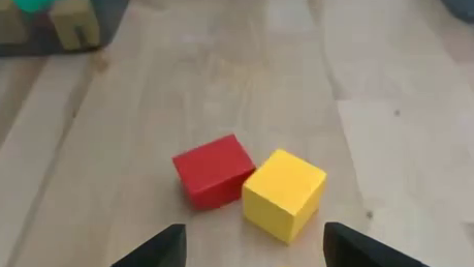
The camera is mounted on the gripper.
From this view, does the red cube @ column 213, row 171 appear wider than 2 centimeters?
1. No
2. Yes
2.
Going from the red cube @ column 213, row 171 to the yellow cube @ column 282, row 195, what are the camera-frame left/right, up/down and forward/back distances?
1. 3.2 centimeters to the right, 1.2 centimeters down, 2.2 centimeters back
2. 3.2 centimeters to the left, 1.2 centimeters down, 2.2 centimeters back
1.
